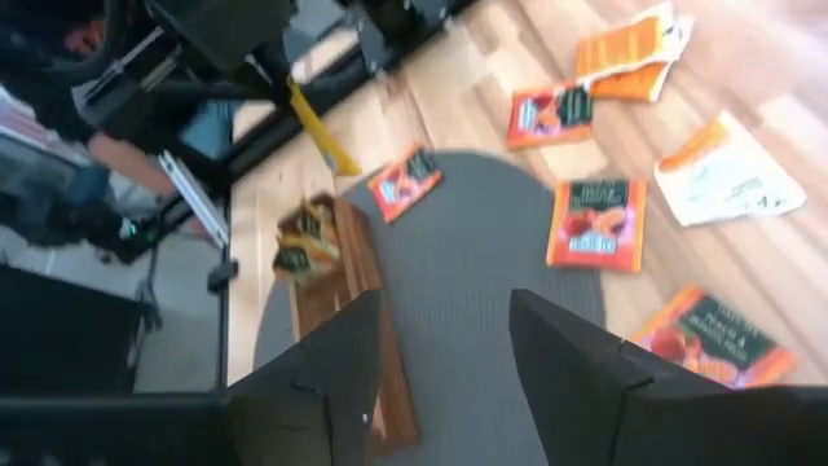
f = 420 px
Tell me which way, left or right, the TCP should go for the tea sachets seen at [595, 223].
Right

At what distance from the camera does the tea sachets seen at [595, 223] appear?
12.6 inches

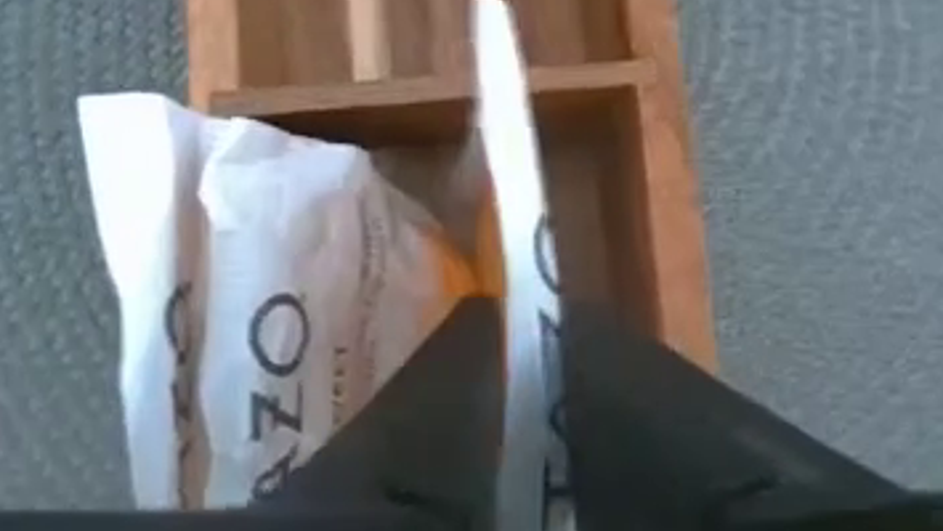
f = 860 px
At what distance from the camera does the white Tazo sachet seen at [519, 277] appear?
4.0 inches

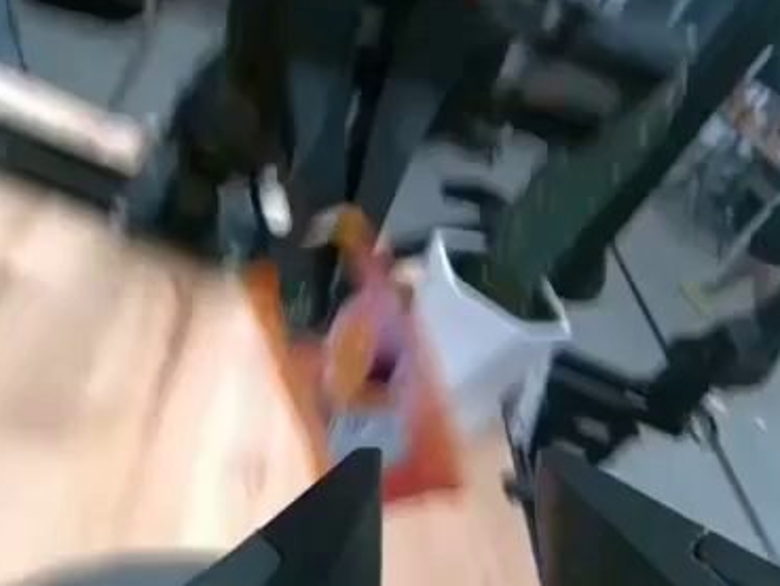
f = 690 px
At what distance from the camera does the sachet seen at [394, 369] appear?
6.3 inches

